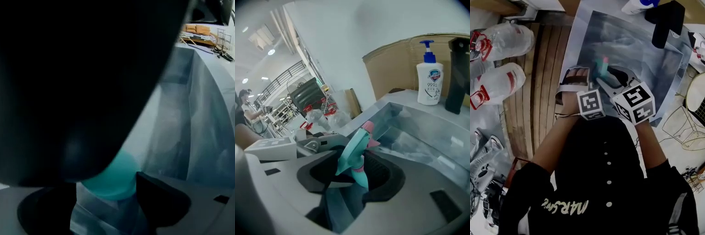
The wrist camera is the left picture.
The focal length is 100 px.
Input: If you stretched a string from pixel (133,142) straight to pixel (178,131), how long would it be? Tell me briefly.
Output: roughly 11.2 centimetres
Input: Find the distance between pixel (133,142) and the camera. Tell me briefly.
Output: 22.8 centimetres.
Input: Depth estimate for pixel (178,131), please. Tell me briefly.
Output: Pixel (178,131) sits about 21.4 centimetres away.
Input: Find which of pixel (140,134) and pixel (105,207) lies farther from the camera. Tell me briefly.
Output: It's pixel (140,134).
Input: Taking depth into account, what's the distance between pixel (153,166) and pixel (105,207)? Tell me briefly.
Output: Around 13.0 centimetres, point to point.
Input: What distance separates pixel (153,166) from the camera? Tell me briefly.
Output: The depth is 18.4 centimetres.
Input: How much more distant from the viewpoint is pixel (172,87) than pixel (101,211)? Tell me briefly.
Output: 16.5 centimetres.
